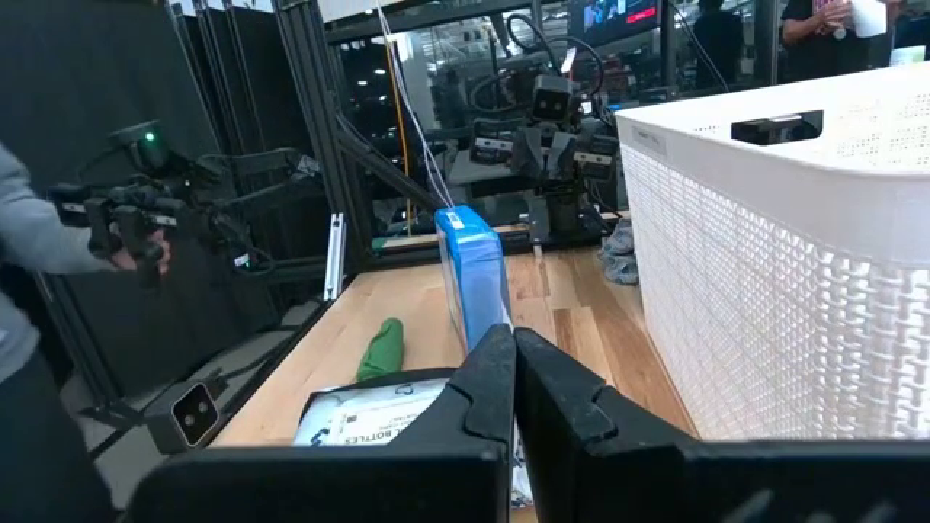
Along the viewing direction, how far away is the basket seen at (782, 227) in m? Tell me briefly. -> 0.161m or so.
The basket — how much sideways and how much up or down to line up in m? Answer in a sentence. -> I'd say 0.095m to the right and 0.010m up.
